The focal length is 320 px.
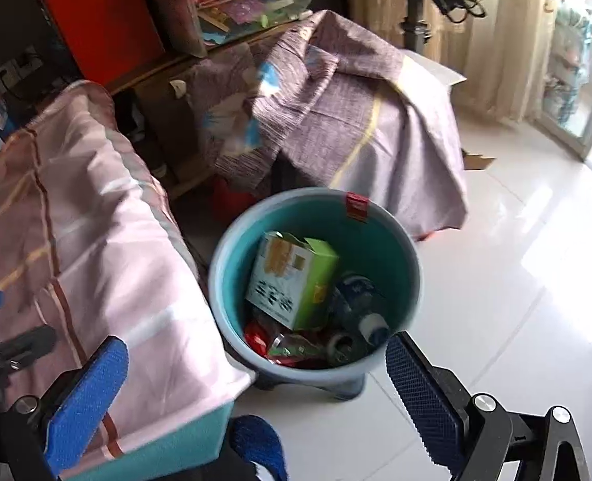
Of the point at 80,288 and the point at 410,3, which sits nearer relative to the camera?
the point at 80,288

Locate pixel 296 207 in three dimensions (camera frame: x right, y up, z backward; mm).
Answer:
(0, 42, -407)

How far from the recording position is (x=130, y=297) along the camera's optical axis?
255 mm

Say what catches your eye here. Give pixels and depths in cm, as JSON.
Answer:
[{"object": "blue plastic bottle", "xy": [360, 304], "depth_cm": 36.5}]

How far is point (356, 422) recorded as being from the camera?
1.968 ft

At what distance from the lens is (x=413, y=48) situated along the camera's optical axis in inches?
23.84

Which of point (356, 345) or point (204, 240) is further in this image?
point (204, 240)

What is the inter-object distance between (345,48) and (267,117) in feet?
0.726

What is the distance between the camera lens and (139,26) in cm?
53.8

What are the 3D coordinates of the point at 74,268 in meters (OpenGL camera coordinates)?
(-0.234, -0.029, -0.276)

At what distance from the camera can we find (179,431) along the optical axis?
0.633 ft

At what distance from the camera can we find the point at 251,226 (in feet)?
1.278

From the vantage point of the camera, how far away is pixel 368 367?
27.7cm

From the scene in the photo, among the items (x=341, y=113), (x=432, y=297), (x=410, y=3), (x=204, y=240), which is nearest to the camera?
(x=341, y=113)

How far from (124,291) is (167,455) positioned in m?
0.152

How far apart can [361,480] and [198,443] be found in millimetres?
526

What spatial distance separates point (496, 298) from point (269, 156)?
2.348 feet

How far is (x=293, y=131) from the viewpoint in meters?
0.424
